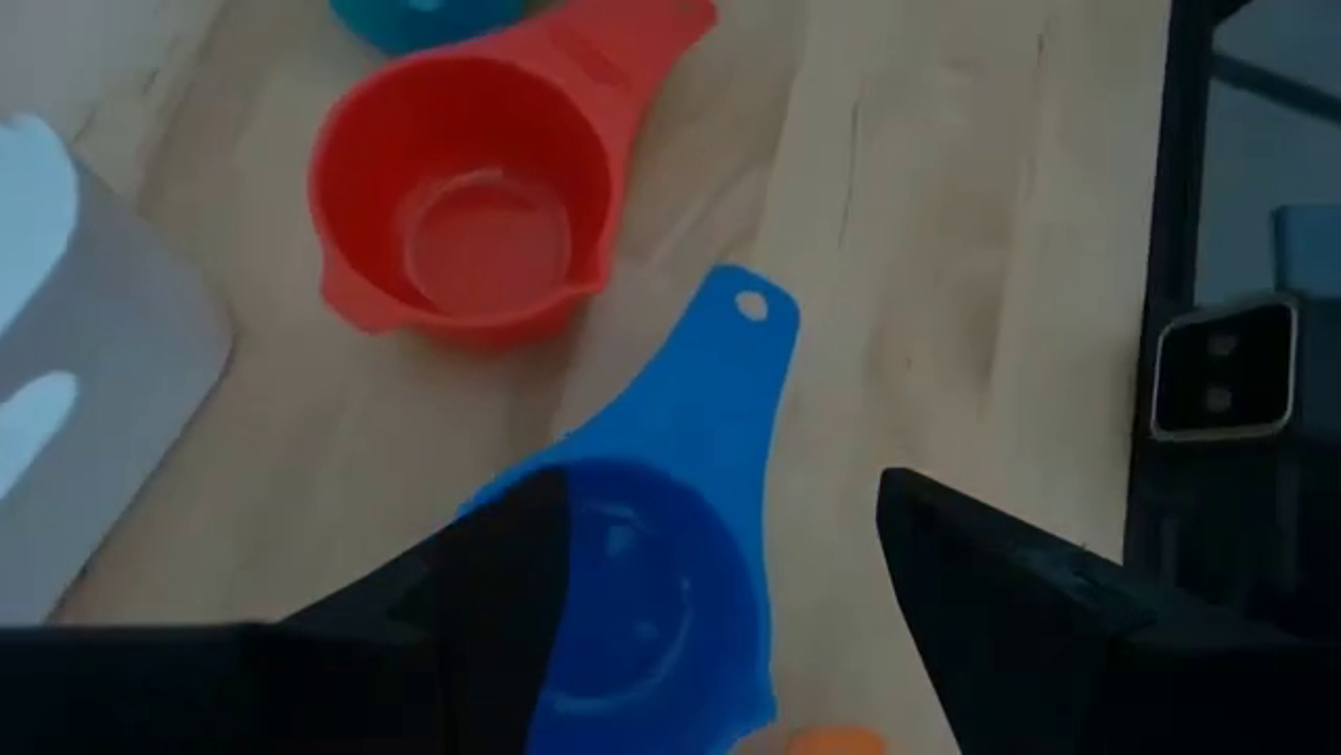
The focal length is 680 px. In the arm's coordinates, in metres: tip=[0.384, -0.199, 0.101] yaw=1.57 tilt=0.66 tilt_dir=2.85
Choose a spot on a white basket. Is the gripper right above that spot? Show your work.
White basket: at (86, 359)
Where the gripper would land: (671, 527)
Offset right in the picture ≈ -0.121 m
Offset up in the picture ≈ 0.030 m
Picture right, in the arm's axes = (cos(yaw), sin(yaw)) = (cos(1.57), sin(1.57)) = (0.001, 1.000)
Picture up, in the arm's axes = (-sin(yaw), cos(yaw)) = (-1.000, 0.001)
Move = offset right * picture right + offset up * picture up = -0.121 * (0.001, 1.000) + 0.030 * (-1.000, 0.001) = (-0.030, -0.121) m
Goal = tip + move = (0.384, -0.199) + (-0.030, -0.121) = (0.354, -0.320) m
Length of the move = sqrt((-0.030)^2 + (-0.121)^2) = 0.125 m
Lined up (within 0.02 m)? 0.125 >= 0.02, so no
